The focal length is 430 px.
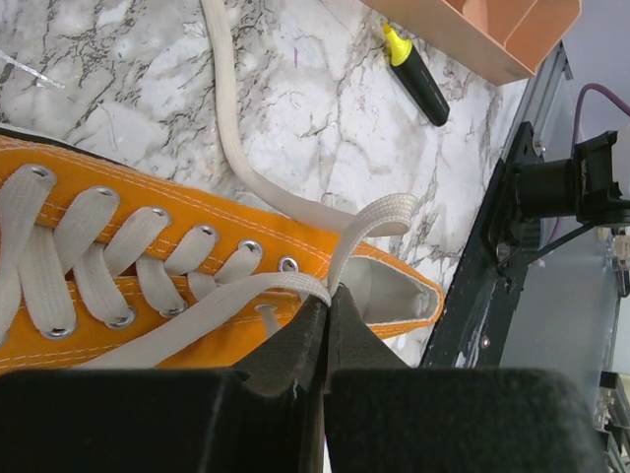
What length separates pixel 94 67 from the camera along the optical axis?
0.609 feet

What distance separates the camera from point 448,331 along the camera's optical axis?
0.37 m

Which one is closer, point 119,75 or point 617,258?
point 119,75

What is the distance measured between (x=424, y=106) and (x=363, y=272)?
0.23 meters

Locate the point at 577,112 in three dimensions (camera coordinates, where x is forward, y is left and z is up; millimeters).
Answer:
(617, -401, 189)

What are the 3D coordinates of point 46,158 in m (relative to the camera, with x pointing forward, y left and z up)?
(0.135, 0.080, 0.023)

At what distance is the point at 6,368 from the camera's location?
0.13 m

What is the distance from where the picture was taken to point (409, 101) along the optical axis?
344mm

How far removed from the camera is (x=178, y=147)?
0.21 metres

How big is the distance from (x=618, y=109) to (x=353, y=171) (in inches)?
23.71

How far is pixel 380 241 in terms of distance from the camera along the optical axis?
0.31 metres

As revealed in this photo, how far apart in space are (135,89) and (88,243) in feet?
0.30

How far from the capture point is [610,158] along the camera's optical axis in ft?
1.19

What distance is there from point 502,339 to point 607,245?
506mm

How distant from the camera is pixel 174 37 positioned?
0.21 m

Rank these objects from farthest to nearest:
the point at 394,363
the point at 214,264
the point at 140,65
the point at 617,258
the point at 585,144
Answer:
1. the point at 617,258
2. the point at 585,144
3. the point at 140,65
4. the point at 214,264
5. the point at 394,363

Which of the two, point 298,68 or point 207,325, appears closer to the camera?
point 207,325
